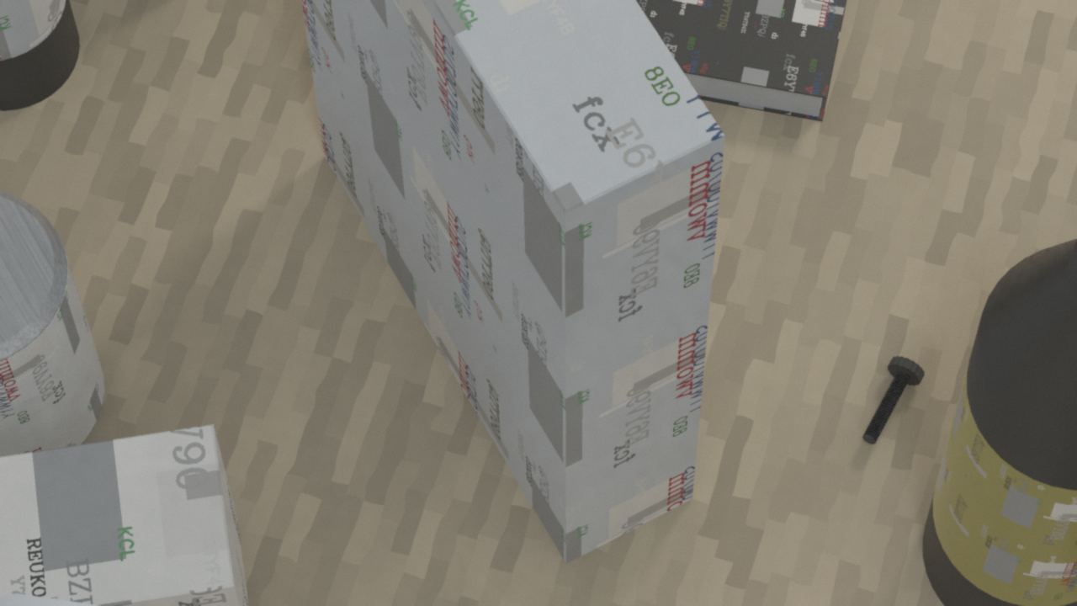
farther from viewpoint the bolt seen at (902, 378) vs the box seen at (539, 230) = bolt
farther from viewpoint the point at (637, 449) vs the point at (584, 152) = point at (637, 449)
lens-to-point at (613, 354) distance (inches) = 41.4
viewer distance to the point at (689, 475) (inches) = 46.8
